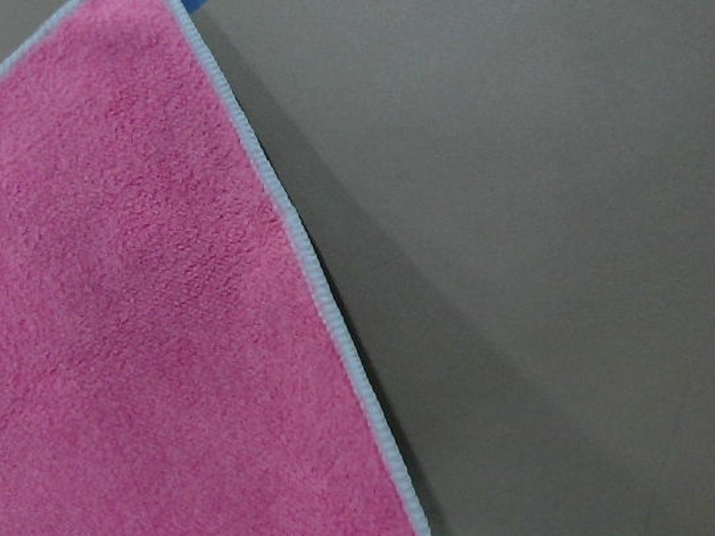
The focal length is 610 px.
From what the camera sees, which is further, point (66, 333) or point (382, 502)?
point (66, 333)

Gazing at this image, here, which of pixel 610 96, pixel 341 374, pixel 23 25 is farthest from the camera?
pixel 23 25

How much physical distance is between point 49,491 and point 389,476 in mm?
138

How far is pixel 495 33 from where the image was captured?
0.632ft

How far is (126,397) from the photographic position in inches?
9.08

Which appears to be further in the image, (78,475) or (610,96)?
(78,475)

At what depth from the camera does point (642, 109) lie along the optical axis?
0.180m

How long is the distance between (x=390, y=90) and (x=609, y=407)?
0.403 feet

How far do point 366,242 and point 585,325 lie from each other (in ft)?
0.246

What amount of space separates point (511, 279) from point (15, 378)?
0.646 ft

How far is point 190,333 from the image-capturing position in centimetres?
22.2

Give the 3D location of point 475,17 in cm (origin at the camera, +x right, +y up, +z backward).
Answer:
(3.8, 8.1, -19.5)

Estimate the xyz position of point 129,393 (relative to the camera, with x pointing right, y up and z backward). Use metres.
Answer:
(-0.084, -0.046, -0.230)

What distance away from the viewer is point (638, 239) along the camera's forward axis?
0.592ft

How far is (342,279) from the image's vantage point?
210 mm

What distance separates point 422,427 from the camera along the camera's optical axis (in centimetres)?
20.2

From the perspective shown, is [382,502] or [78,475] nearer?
[382,502]

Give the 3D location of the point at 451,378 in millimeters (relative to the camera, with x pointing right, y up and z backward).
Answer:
(31, -36, -199)

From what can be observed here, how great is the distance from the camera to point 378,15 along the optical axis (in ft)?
0.672

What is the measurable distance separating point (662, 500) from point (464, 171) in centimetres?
11.6

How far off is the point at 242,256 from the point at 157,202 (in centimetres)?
4.0

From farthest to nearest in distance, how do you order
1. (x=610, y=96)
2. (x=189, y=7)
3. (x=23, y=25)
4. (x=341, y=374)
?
(x=23, y=25) > (x=189, y=7) > (x=341, y=374) > (x=610, y=96)

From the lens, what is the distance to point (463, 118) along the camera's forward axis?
0.196 m
